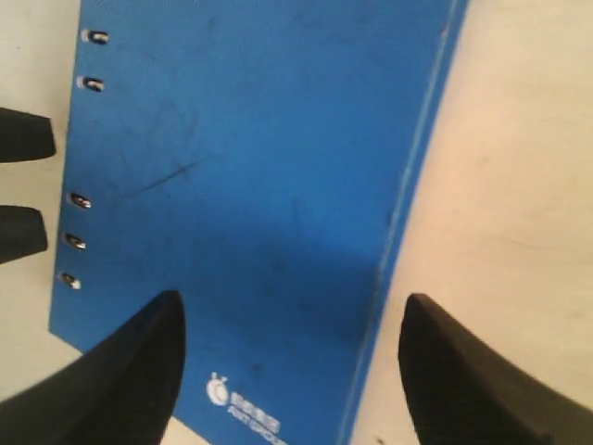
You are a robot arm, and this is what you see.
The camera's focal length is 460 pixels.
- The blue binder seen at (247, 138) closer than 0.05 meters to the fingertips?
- No
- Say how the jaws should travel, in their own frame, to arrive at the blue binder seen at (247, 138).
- 0.015 meters to the left, 0.039 meters up and 0.049 meters forward
